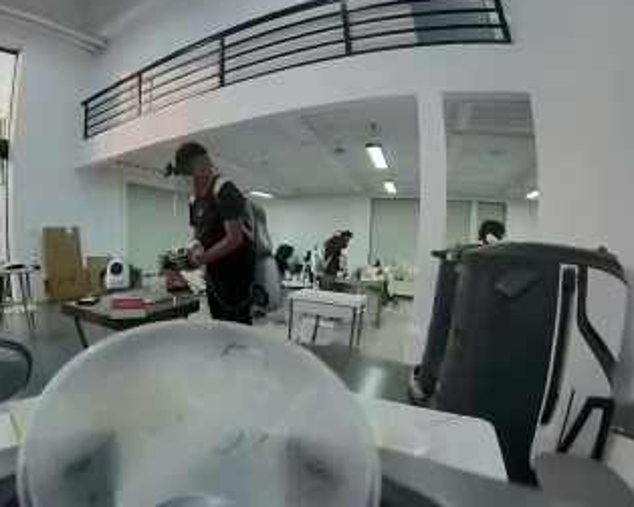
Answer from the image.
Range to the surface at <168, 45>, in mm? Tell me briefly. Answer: The z-distance from the camera to the surface at <168, 45> is 3724 mm.
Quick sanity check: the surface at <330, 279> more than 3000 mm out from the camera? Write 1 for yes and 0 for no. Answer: 1
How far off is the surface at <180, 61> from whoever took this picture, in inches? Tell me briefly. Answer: The surface at <180, 61> has a depth from the camera of 143.8 in.
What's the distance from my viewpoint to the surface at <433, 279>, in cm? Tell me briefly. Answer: Along the camera's viewing axis, the surface at <433, 279> is 273.7 cm out.
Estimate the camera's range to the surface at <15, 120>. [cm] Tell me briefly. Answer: The surface at <15, 120> sits 310.7 cm from the camera.
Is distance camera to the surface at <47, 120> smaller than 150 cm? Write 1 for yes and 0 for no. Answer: 0
